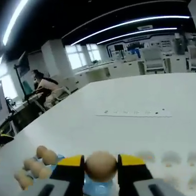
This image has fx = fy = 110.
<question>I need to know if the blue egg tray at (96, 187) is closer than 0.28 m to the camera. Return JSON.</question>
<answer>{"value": true}</answer>
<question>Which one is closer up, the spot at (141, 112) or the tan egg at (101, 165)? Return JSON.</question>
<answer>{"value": "tan egg at (101, 165)"}</answer>
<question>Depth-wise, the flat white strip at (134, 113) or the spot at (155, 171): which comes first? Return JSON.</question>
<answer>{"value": "spot at (155, 171)"}</answer>
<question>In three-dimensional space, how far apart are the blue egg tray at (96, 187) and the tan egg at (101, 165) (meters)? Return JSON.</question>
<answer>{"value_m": 0.092}</answer>
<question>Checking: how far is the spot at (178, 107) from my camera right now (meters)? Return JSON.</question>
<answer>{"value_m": 0.291}</answer>
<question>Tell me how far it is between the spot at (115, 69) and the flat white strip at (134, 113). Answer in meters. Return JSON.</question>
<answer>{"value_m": 2.326}</answer>
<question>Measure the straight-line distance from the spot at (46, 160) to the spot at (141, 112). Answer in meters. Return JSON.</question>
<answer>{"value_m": 0.332}</answer>
